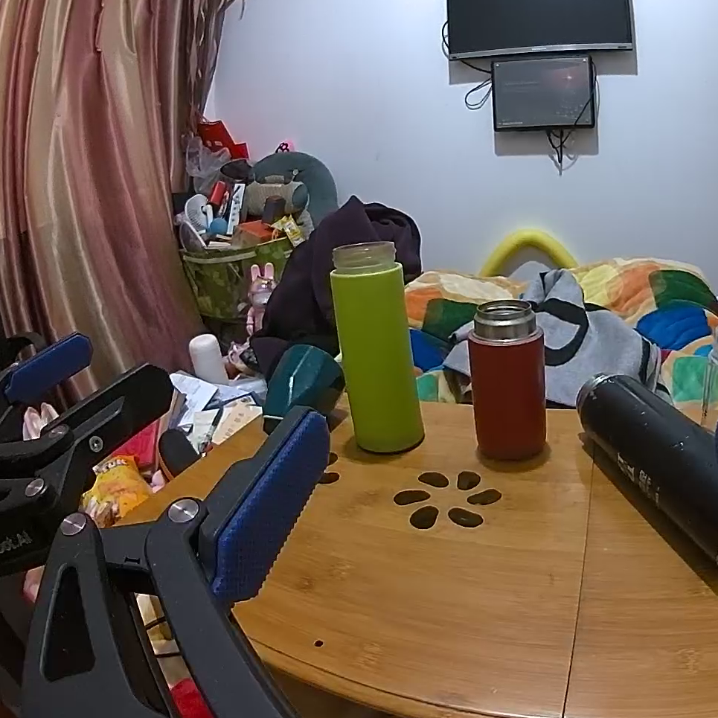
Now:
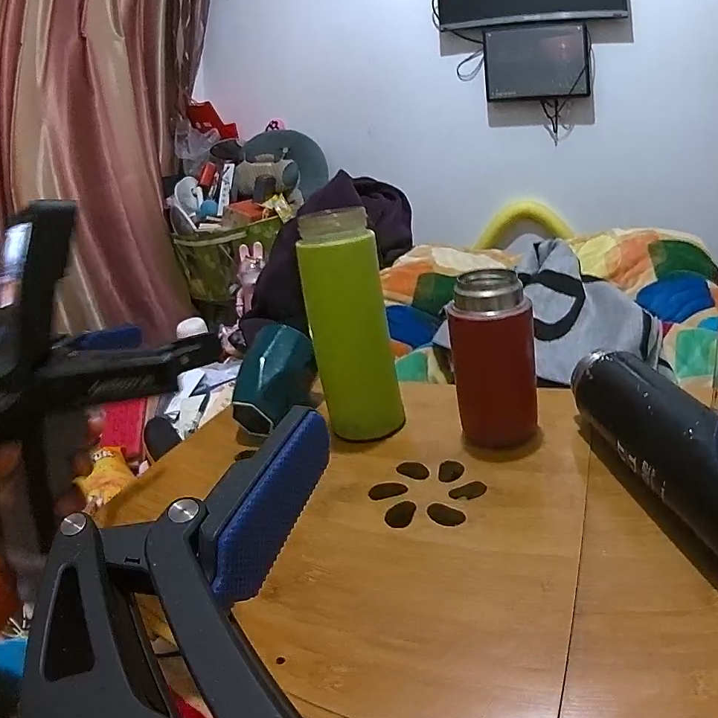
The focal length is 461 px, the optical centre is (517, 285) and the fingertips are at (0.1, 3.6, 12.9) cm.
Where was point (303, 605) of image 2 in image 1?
[335, 595]
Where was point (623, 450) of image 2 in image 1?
[623, 462]
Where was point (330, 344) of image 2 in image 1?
[359, 366]
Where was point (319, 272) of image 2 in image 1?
[352, 301]
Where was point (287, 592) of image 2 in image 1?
[320, 584]
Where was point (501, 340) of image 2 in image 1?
[515, 365]
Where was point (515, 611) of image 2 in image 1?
[525, 598]
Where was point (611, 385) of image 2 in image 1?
[612, 405]
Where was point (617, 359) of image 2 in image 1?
[618, 382]
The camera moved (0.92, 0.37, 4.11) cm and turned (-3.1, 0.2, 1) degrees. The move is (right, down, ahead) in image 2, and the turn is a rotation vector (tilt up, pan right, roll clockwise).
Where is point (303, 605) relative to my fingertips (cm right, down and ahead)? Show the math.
Match in image 1: (335, 595)
Lens distortion: too large to triangulate
Depth by eye: about 18.5 cm
Right of the camera: about -11.6 cm
Down from the camera: about 17.4 cm
Offset = (right, down, depth) - fingertips = (-11.6, 17.4, 18.5) - (0.1, 3.6, 12.9) = (-11.7, 13.8, 5.6) cm
Between the fingers? no
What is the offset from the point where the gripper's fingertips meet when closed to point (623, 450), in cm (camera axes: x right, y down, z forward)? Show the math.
Match in image 1: (623, 462)
Lens distortion: too large to triangulate
Depth by eye: about 28.1 cm
Right of the camera: about 6.9 cm
Down from the camera: about 10.8 cm
Offset = (right, down, depth) - fingertips = (6.9, 10.8, 28.1) - (0.1, 3.6, 12.9) = (6.8, 7.2, 15.2) cm
Between the fingers? no
